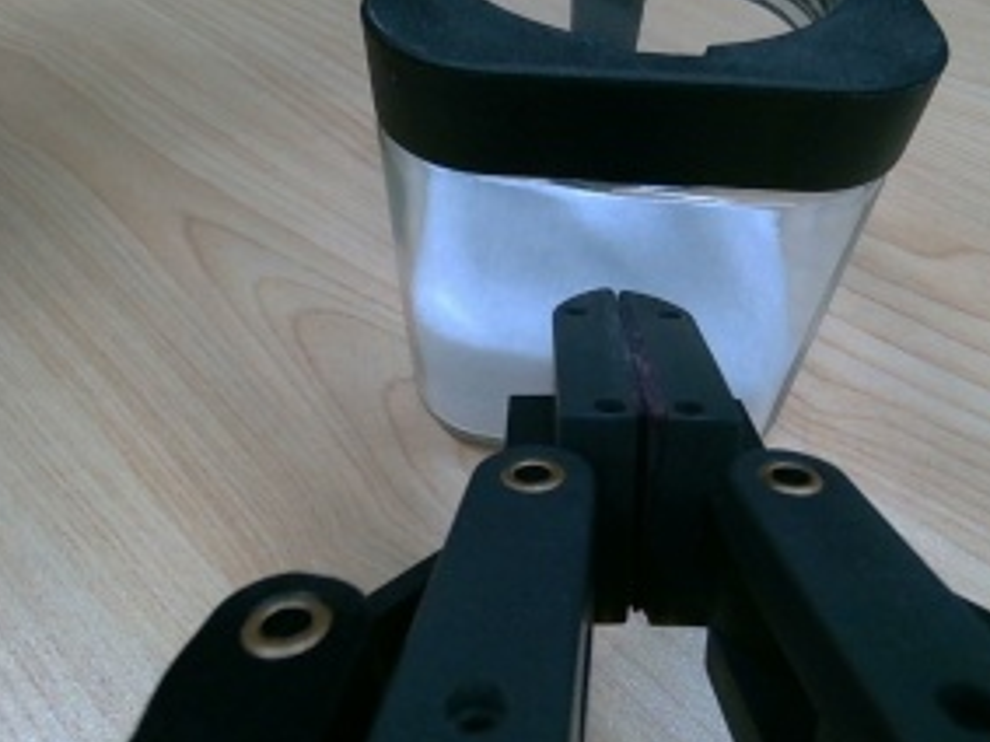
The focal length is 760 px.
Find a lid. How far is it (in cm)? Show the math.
Pixel: (522, 96)
Edges: (369, 49), (946, 49)
Apparent span = 946 - 369 = 577 px
Physical span ≈ 7.0 cm
Distance from the camera = focal length · physical span / apparent span = 760 · 7.0 / 577 = 9.2 cm
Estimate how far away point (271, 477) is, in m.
0.141
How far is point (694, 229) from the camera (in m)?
0.105
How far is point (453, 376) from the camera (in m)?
0.130
